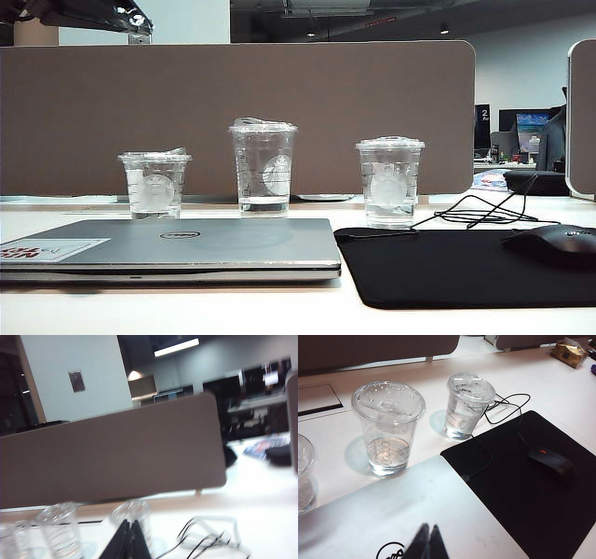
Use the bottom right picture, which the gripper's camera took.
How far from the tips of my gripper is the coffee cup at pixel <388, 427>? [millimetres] 208
